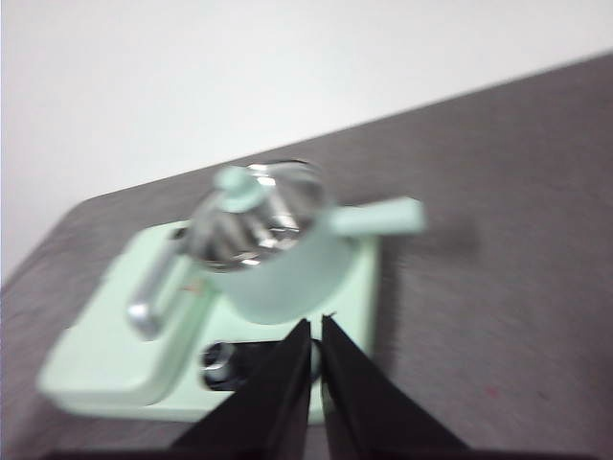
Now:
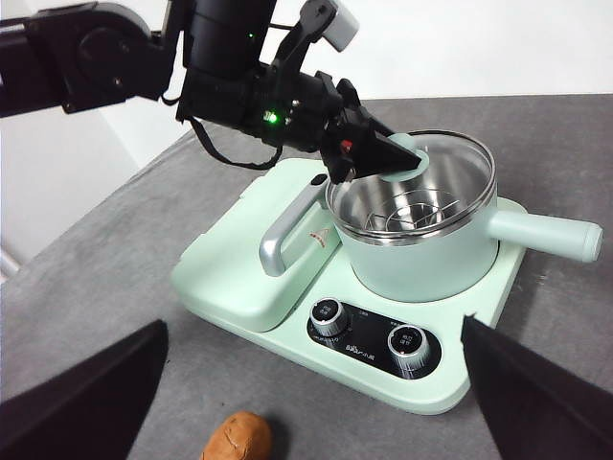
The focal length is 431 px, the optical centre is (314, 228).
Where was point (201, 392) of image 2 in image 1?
out of view
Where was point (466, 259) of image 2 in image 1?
[326, 261]
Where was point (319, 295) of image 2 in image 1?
[205, 343]
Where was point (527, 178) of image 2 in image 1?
[368, 189]
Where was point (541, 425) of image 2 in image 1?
on the gripper
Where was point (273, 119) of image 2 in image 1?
moved
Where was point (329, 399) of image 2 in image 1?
hidden
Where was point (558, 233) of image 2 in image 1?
[388, 213]
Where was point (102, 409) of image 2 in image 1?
on the gripper
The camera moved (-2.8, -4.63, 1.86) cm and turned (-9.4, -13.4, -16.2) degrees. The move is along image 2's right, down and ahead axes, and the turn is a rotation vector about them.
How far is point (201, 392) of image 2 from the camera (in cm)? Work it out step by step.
Same point in image 1: out of view, so can't triangulate
Estimated depth ≈ 48.1 cm
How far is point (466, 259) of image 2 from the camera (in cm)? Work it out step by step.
Same point in image 1: (326, 261)
Lens distortion: small
With the camera's turn undone = (326, 261) rotated by (9.4, 13.4, 16.2) degrees = (428, 207)
Disparity in y = 207 - 259 = -52 px
Pixels from centre = 207 - 228 = -21 px
Depth = (focal length * move down - pixels from centre * move ahead) / disparity = (431 * (-4.63) - (-21) * 1.86) / (-52) = (-1995.53 - (-39.06)) / (-52) = -1956.47 / (-52) = 37.6 cm
